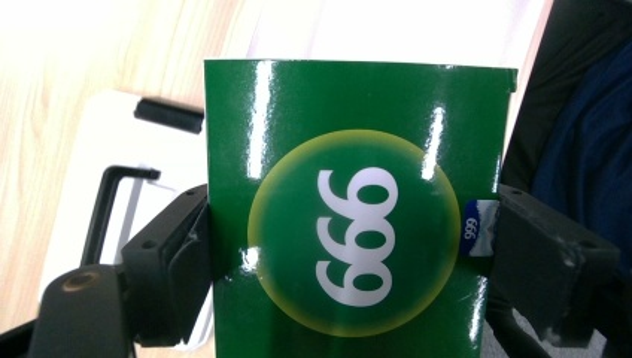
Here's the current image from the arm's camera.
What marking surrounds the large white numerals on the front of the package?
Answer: A circle with a yellowish rim
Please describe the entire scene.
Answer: A glossy green box bearing white numerals inside a yellow-edged circle occupies the centre of the view, between two black gripper fingers. Behind it on the left, a white object with black fittings rests on a light wood-grain surface. Dark fabric is visible along the right side.
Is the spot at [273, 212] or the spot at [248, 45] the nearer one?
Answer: The spot at [273, 212].
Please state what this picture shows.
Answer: The picture shows a glossy green box with large white numerals positioned between two black gripper fingers.
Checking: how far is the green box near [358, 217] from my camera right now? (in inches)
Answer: About 3.2 inches.
